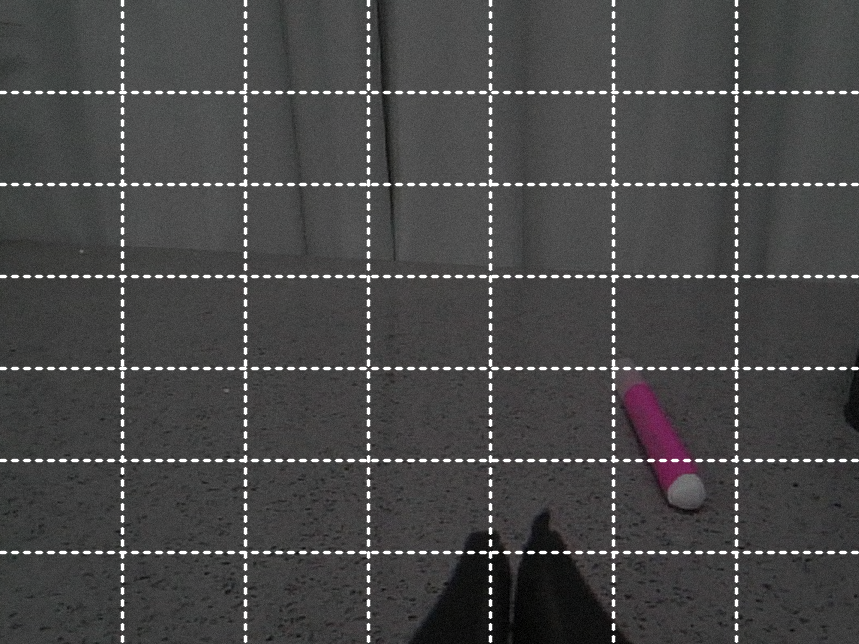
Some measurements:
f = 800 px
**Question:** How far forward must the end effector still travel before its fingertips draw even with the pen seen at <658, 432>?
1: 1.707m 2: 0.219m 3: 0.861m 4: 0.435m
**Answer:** 2

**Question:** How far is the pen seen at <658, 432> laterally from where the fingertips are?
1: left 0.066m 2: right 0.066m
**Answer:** 2

